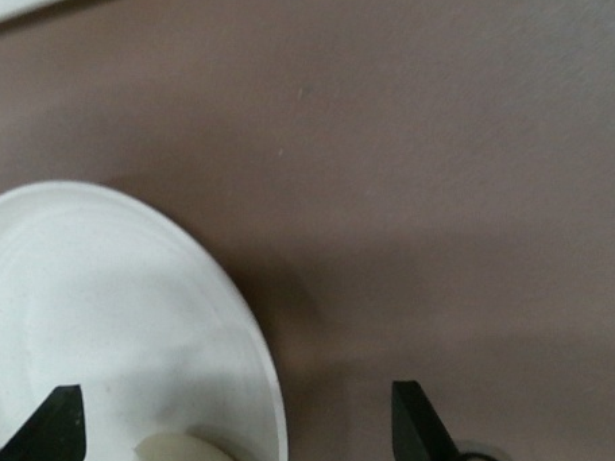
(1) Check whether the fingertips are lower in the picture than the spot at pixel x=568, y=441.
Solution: No.
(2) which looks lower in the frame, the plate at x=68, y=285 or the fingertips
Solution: The fingertips.
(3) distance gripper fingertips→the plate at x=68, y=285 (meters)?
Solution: Approximately 0.108 m.
